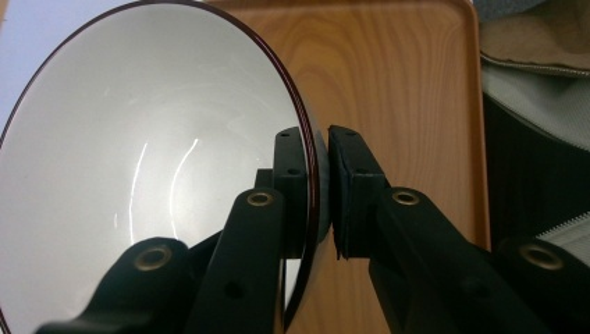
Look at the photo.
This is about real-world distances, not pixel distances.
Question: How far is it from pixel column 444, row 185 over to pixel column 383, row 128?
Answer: about 0.065m

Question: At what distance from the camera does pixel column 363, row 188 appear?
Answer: about 0.080m

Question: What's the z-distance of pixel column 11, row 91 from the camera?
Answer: about 0.323m

